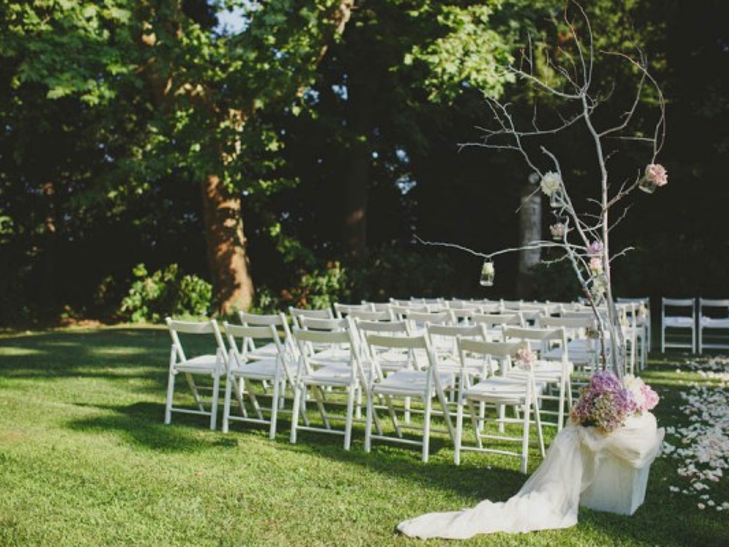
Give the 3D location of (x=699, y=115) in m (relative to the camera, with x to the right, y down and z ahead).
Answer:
(7.30, -3.44, 16.99)

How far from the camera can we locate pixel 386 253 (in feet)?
56.3

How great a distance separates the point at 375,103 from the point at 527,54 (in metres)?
3.66

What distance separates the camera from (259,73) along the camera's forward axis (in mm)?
13104

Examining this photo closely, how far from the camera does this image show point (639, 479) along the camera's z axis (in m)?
4.50

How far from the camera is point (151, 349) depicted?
446 inches

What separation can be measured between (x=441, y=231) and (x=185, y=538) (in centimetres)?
1742

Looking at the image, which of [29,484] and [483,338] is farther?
[483,338]

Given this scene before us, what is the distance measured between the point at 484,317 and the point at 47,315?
13357 millimetres

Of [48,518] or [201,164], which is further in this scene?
[201,164]

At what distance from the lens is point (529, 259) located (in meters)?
18.5

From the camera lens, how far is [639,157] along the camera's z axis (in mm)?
18049

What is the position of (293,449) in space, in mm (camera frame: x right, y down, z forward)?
(-532, 1314, 5857)

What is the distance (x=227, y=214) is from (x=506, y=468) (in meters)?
11.1

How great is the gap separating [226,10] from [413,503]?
11251 millimetres

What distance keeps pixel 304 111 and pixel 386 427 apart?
36.7ft

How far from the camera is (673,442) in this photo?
20.2 feet

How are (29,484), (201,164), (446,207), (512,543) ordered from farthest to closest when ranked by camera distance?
(446,207) → (201,164) → (29,484) → (512,543)

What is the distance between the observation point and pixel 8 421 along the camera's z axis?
623 cm

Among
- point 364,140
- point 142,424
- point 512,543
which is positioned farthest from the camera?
point 364,140

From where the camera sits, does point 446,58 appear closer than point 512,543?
No

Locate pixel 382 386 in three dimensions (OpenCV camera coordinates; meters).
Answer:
(0.13, 0.84, 5.86)

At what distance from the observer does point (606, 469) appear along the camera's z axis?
453 centimetres
